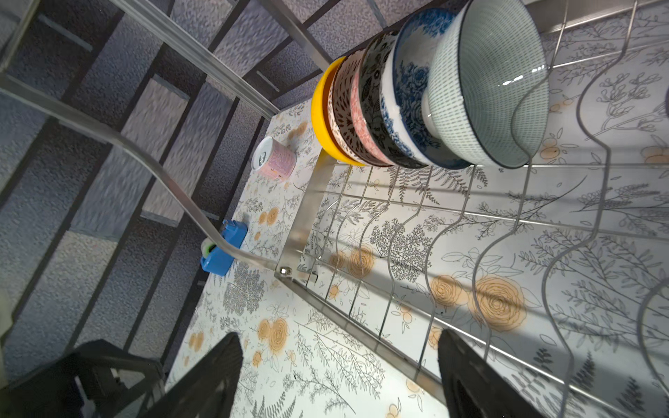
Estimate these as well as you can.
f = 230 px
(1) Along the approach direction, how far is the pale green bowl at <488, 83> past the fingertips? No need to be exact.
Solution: 15cm.
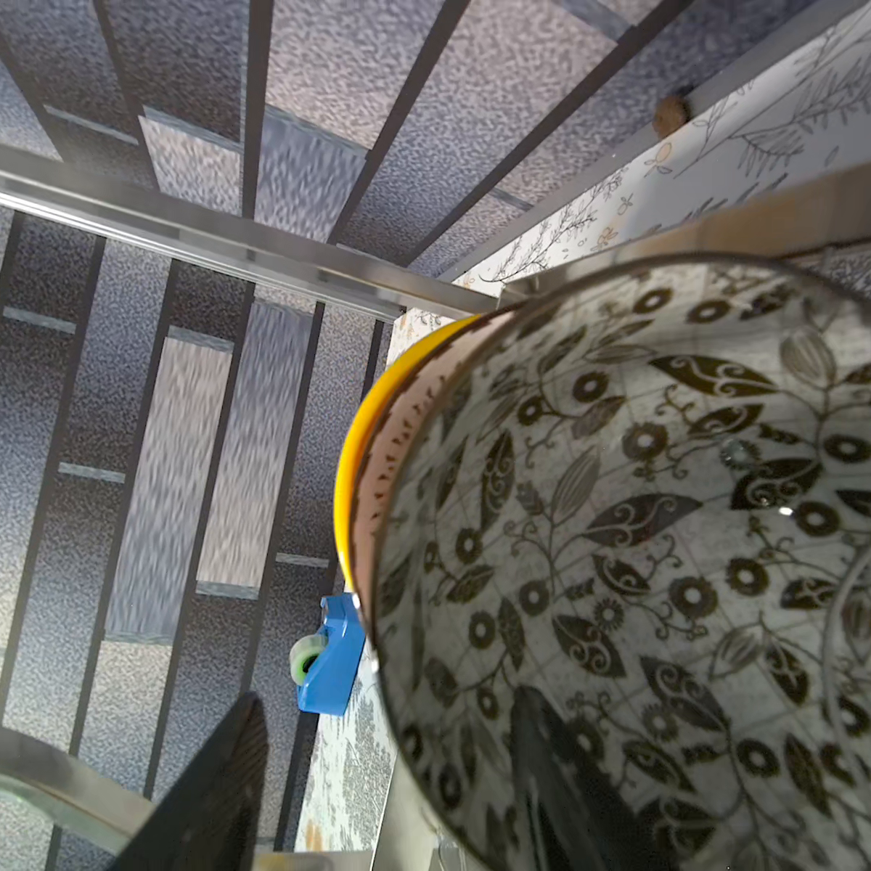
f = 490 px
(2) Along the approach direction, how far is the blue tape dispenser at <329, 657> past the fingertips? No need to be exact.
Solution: 30cm.
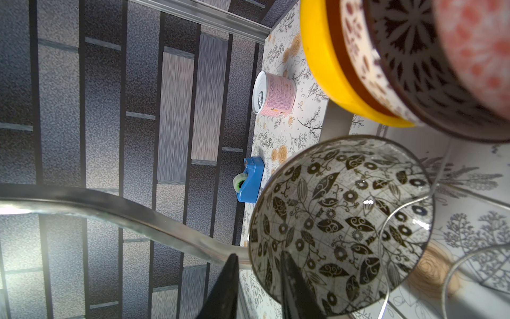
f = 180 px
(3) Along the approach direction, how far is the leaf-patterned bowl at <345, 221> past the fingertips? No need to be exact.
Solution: 5cm.
